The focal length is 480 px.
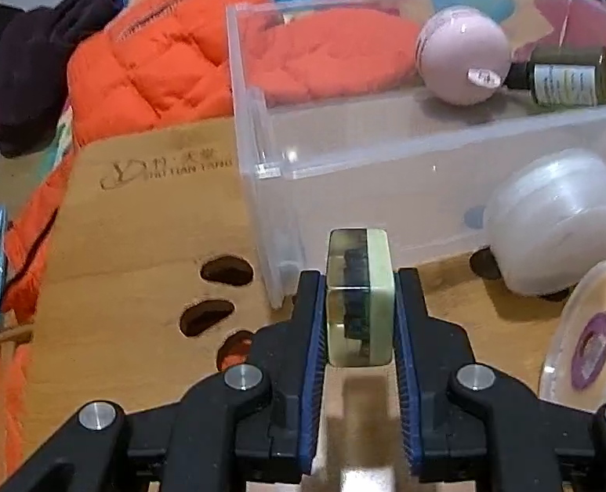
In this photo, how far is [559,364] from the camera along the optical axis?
0.544ft

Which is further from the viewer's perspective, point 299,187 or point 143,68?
point 143,68

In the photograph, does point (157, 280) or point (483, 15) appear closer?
point (157, 280)

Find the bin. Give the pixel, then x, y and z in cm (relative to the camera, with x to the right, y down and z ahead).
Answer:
[440,158], at (5.0, -3.1, 16.8)

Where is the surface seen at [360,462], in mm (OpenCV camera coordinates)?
(19, 81, 165)

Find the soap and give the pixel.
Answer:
[360, 298]

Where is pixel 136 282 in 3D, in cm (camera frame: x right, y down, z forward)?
(-8.3, 2.0, 23.1)

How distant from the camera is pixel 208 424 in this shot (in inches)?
2.77

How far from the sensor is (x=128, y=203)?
10.60 inches

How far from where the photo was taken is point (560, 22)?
295mm

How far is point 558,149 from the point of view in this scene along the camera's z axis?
178mm

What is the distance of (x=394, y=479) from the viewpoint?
15.9 centimetres

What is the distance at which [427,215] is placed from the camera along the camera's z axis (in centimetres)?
19.3

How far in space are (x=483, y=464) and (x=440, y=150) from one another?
0.124 meters

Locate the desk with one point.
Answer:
(143, 236)

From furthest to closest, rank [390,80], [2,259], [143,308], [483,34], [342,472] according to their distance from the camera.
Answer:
[2,259]
[390,80]
[483,34]
[143,308]
[342,472]

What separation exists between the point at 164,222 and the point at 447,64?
192mm

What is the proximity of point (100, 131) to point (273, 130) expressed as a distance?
17.4 centimetres

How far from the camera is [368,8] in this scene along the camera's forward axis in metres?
0.272

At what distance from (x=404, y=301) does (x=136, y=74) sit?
14.02 inches
